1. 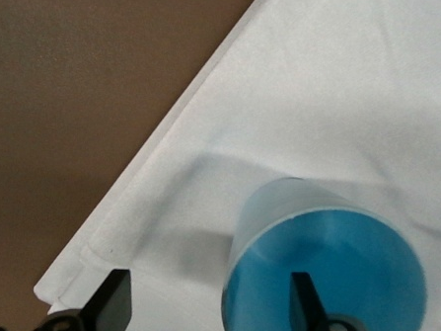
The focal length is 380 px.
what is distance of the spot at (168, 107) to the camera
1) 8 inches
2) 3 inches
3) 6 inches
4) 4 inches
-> 1
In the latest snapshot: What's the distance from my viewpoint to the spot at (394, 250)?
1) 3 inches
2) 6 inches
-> 2
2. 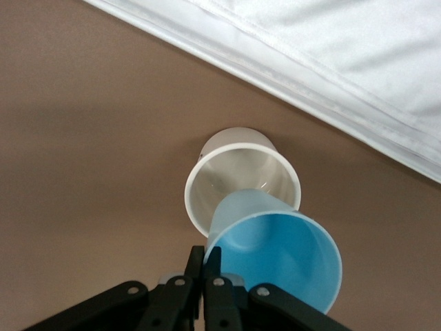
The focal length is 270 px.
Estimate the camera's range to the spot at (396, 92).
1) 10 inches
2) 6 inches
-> 1
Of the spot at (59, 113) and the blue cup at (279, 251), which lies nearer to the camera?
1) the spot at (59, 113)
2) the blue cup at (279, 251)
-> 2
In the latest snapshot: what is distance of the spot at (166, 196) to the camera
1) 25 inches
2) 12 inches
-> 2
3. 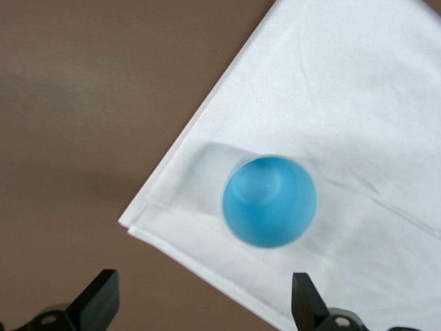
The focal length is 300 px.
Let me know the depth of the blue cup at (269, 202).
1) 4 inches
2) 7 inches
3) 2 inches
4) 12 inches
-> 4
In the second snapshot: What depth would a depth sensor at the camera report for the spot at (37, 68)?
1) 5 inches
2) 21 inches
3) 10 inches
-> 3
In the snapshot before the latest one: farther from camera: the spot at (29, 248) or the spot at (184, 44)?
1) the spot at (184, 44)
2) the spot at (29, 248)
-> 2
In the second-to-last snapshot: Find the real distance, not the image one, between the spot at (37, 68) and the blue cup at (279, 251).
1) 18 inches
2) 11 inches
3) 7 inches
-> 2
